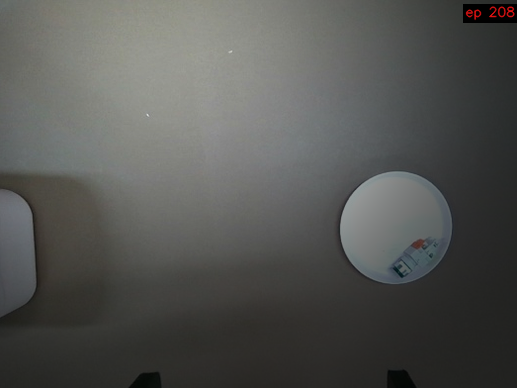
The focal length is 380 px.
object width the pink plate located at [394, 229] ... 19 centimetres.
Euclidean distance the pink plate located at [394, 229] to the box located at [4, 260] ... 59 centimetres.
